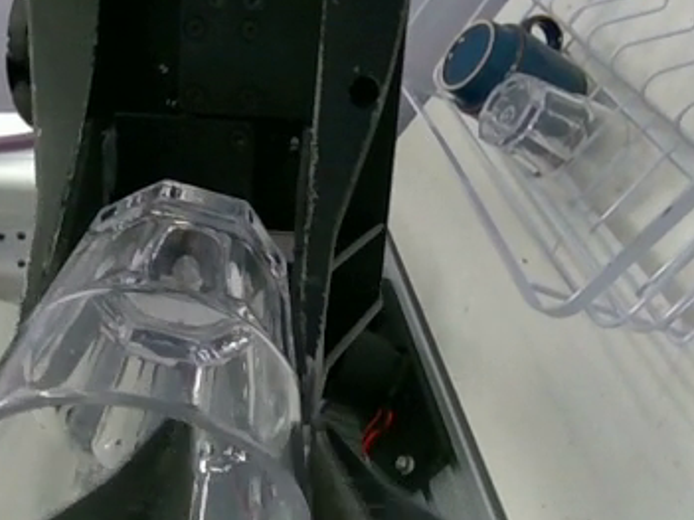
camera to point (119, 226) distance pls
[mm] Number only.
159
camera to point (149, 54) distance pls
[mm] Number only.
218
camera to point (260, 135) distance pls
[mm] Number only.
223
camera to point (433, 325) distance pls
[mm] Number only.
618
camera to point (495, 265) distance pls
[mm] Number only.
588
